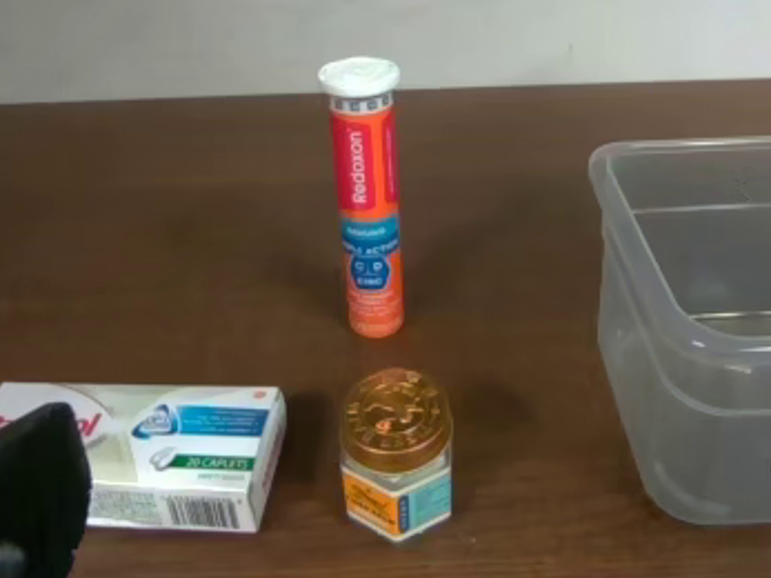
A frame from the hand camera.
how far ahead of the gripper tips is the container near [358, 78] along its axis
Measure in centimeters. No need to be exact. The container near [358, 78]: 21cm.
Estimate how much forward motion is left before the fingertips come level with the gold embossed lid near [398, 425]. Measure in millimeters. Approximately 114mm.
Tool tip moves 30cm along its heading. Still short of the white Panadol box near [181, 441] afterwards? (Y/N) N
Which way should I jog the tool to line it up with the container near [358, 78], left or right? Left.
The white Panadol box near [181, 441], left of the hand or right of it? I'm going with left.
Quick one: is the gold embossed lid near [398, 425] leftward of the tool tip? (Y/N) Y
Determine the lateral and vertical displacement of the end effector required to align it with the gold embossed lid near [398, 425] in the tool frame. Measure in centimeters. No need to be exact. Move the gripper 1cm to the left and 11cm down.
